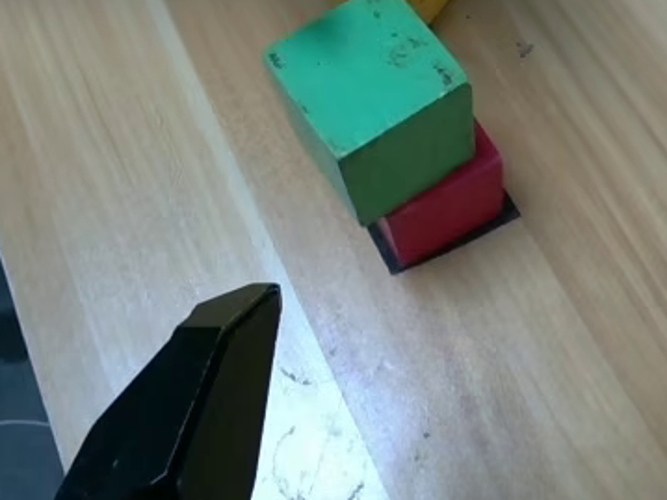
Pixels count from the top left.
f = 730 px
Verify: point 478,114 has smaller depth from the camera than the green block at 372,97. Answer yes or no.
No.
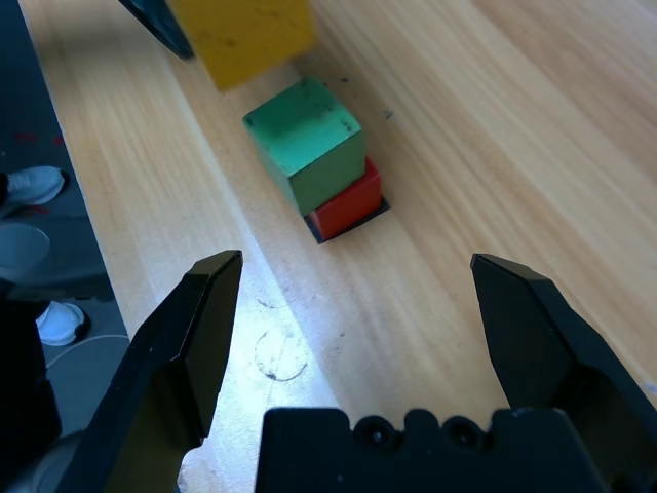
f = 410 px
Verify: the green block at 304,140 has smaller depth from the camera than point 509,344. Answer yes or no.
No.
